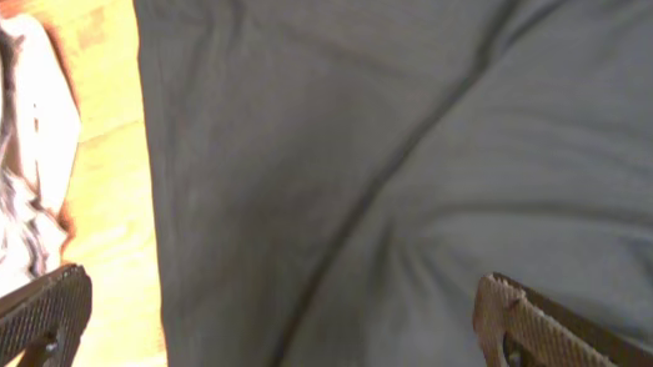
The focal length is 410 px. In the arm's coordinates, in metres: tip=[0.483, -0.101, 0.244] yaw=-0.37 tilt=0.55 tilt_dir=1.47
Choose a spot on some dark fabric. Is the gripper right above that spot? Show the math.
Dark fabric: pixel (412, 71)
Spot straight below the gripper: (331, 204)
Offset right in the image ≈ 0.068 m
Offset up in the image ≈ 0.112 m
Image right, in the arm's axes = (cos(yaw), sin(yaw)) = (cos(-0.37), sin(-0.37)) = (0.932, -0.362)
Image up, in the arm's axes = (-sin(yaw), cos(yaw)) = (0.362, 0.932)
Move = offset right × image right + offset up × image up = 0.068 × (0.932, -0.362) + 0.112 × (0.362, 0.932) = (0.104, 0.080) m
New position = tip + move = (0.483, -0.101) + (0.104, 0.080) = (0.587, -0.021) m
Length of the move = √(0.104² + 0.080²) = 0.131 m
Lined up (within 0.02 m)? 0.131 ≥ 0.02, so no
